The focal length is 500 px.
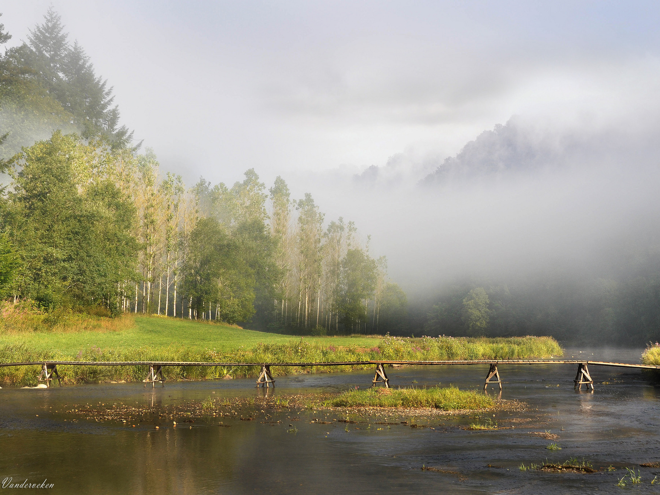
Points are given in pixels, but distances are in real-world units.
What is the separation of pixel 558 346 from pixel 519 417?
44551 millimetres

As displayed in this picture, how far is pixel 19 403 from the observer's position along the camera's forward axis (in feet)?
66.0

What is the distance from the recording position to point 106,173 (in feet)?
217

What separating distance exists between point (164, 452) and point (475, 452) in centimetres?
793

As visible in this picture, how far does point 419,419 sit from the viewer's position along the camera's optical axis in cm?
1772

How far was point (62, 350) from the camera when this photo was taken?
31819 millimetres

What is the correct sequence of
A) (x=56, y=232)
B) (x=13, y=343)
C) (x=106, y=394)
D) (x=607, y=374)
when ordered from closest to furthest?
(x=106, y=394) → (x=13, y=343) → (x=607, y=374) → (x=56, y=232)

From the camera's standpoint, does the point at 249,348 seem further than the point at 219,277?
No

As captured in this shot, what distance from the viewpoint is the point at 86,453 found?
12.7 m

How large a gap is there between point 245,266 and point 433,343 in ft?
123

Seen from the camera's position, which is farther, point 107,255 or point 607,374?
point 107,255

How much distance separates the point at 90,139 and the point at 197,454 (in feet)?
250

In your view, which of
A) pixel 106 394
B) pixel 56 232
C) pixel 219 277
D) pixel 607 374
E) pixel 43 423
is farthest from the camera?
pixel 219 277

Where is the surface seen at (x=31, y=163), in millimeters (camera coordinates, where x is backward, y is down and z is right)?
(-46872, -7610, -27082)

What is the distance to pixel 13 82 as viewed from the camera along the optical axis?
68.6 meters

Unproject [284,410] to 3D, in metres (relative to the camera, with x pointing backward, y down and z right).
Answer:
(-19.43, 6.32, -1.75)

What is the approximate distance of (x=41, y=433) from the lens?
1488 centimetres

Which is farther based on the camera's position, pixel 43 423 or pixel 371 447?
pixel 43 423

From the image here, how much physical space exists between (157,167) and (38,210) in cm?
2912

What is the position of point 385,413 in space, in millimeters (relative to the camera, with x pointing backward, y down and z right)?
(-19034, 6366, 2153)

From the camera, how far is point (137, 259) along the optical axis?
5596cm

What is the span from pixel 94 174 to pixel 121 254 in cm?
1801

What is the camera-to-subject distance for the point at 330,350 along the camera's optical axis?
38.1 metres
